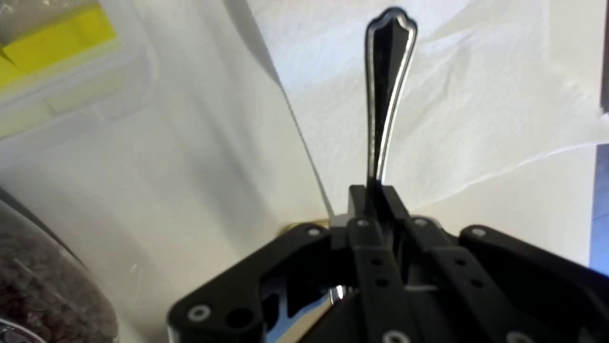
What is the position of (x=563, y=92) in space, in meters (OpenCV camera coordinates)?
(0.190, -0.060, 0.259)

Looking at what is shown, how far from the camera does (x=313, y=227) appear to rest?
0.12m

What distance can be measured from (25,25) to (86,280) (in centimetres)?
15.3

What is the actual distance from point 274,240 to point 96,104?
0.17 meters

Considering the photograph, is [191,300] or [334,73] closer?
[191,300]

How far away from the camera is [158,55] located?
0.21 meters

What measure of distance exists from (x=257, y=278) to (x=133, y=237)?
0.21 m

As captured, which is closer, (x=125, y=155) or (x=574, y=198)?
(x=125, y=155)

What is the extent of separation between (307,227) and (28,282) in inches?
6.31

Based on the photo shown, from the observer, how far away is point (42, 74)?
0.17m

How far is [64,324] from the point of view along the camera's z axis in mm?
188

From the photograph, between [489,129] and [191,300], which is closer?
[191,300]

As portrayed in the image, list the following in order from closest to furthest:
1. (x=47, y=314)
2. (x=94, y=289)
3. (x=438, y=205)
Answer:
(x=47, y=314)
(x=94, y=289)
(x=438, y=205)

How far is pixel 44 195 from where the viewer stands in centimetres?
23.8

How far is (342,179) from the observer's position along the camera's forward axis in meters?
0.27

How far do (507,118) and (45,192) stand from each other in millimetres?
333

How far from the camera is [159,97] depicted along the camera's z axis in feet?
0.72

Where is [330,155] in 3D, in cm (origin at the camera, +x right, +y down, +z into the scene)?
(1.7, -1.3, 25.5)

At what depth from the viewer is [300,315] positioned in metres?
0.11

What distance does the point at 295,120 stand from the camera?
9.40 inches

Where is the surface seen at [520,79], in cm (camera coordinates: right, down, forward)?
(15.2, -6.7, 24.9)

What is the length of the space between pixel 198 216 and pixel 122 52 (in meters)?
0.12

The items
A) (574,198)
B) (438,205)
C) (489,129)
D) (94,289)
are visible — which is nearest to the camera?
(94,289)
